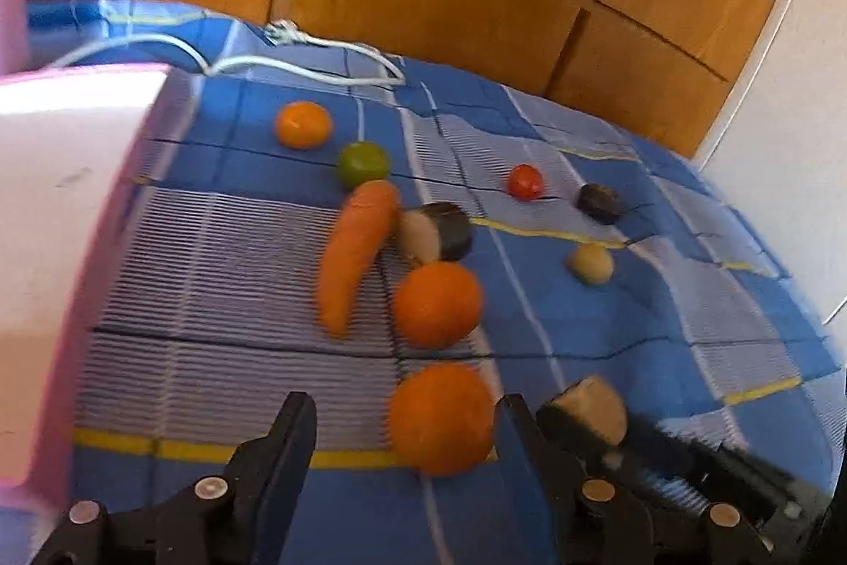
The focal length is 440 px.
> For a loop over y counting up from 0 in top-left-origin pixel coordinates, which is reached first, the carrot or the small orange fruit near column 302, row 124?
the small orange fruit
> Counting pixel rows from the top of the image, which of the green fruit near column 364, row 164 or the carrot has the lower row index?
the green fruit
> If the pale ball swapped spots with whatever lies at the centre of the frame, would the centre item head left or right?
right
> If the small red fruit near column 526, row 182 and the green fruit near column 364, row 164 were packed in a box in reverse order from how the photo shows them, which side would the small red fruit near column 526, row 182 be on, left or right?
left
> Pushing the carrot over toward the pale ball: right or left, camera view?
right
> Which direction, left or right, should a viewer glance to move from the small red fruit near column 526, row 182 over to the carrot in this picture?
left
